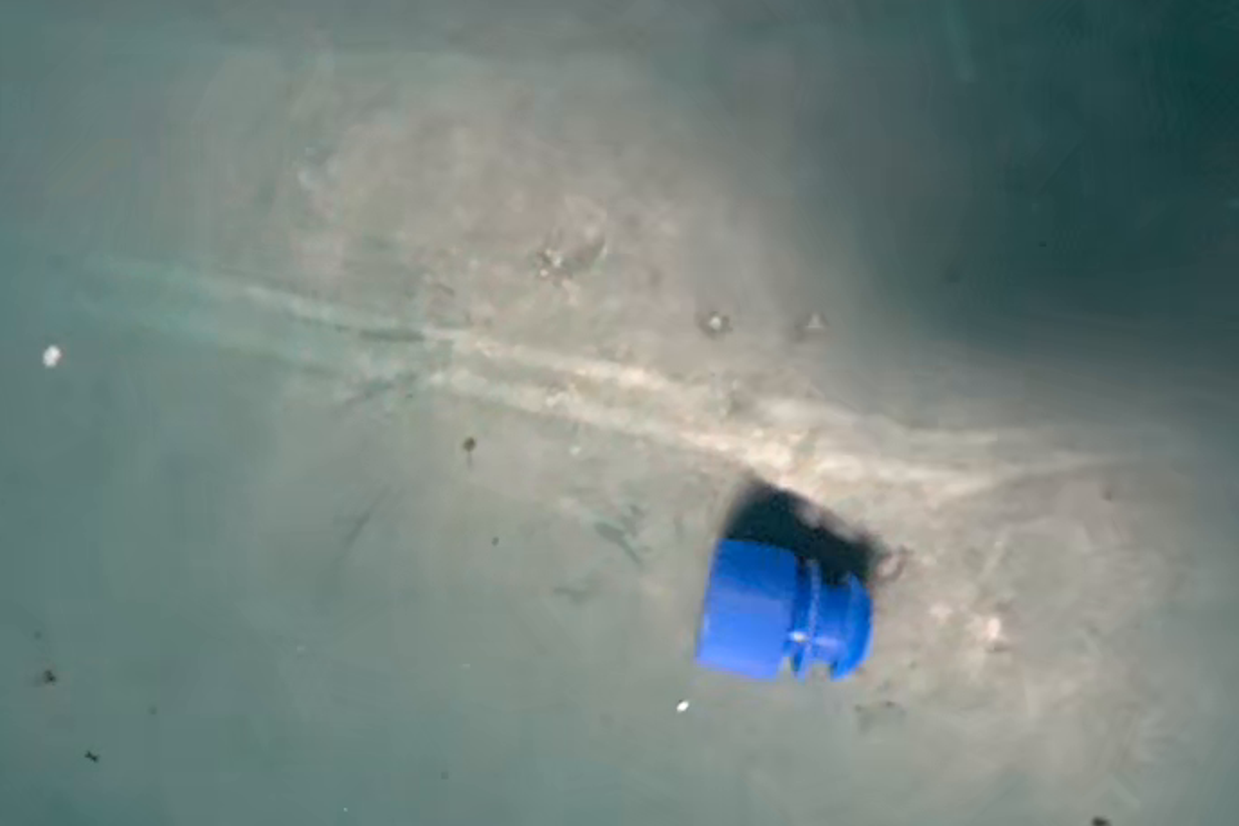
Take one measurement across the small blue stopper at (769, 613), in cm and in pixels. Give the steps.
Actual size ≈ 2.1 cm
Edge pixels: (704, 599), (869, 636)
Size in the image = sqrt((869 - 704)^2 + (636 - 599)^2) = 169 px
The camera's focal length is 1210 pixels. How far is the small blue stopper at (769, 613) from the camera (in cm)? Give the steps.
Distance = focal length * actual size / size in the image = 1210 * 2.1 / 169 = 15.0 cm
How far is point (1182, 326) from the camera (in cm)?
13.8
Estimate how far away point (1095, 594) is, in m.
0.150
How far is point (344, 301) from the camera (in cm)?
15.4
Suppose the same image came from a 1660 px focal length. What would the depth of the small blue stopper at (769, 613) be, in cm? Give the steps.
Distance = focal length * actual size / size in the image = 1660 * 2.1 / 169 = 20.6 cm
